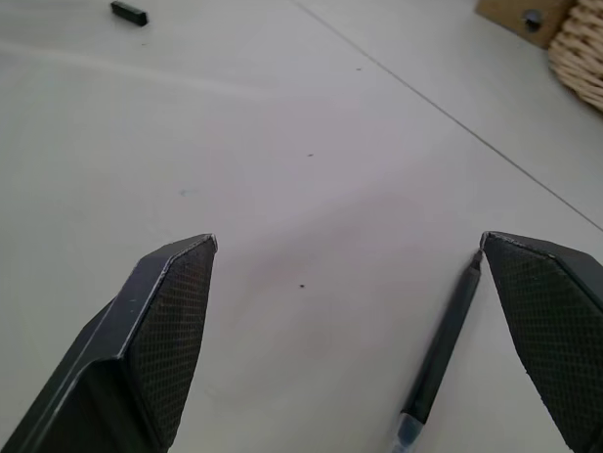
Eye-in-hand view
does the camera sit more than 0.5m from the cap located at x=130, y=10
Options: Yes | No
No
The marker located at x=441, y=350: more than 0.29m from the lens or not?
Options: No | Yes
No
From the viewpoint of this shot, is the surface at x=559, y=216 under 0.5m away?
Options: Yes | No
Yes
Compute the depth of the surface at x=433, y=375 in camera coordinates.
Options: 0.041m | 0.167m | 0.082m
0.167m
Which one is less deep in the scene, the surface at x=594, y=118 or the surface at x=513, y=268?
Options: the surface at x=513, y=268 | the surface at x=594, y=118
the surface at x=513, y=268
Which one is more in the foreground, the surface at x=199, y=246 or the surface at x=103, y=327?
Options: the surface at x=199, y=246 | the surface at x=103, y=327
the surface at x=103, y=327
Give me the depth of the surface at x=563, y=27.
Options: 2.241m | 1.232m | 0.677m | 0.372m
0.372m
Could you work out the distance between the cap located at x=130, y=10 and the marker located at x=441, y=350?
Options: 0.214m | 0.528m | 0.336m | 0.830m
0.336m
